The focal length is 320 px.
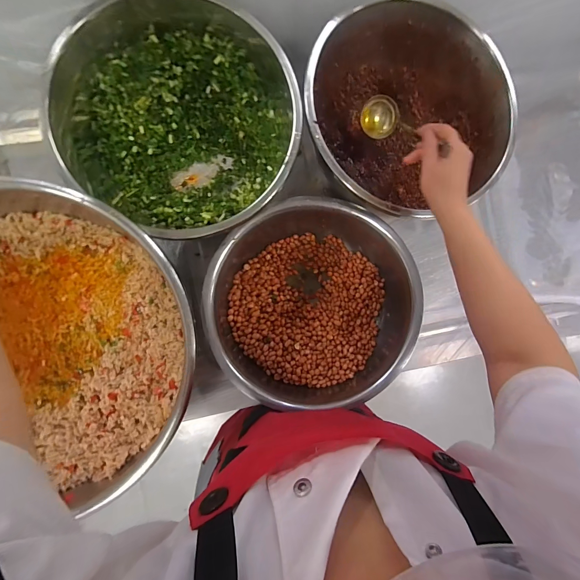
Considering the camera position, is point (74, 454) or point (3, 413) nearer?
point (3, 413)

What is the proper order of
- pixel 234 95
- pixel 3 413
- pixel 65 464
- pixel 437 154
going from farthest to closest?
pixel 234 95 → pixel 65 464 → pixel 437 154 → pixel 3 413

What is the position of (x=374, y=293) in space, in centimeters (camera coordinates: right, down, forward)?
(16.2, 0.8, 59.1)

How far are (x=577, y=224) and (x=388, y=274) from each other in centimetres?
44.4

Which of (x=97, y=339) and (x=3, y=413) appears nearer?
(x=3, y=413)

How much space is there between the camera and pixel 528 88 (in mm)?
640

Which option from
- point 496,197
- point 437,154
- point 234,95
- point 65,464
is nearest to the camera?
point 437,154

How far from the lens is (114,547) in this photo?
0.222 m

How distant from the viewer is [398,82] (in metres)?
0.631

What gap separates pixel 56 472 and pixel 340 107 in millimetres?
767

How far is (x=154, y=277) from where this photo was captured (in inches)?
19.98

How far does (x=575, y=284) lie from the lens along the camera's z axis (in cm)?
64.5

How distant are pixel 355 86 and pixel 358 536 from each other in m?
0.698

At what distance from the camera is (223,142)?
2.036 feet

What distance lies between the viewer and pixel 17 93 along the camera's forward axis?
2.012ft

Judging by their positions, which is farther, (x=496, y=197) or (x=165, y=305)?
(x=496, y=197)

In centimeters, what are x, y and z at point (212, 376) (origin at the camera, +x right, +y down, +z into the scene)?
(-14.4, 16.7, 61.5)

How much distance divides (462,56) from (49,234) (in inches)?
28.91

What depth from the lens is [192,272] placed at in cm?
61.7

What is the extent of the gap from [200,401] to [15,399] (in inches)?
13.85

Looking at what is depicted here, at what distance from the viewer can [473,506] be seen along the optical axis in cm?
21.1

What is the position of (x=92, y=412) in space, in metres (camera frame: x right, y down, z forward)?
(-0.288, 0.184, 0.488)

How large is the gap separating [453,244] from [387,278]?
10.10 inches
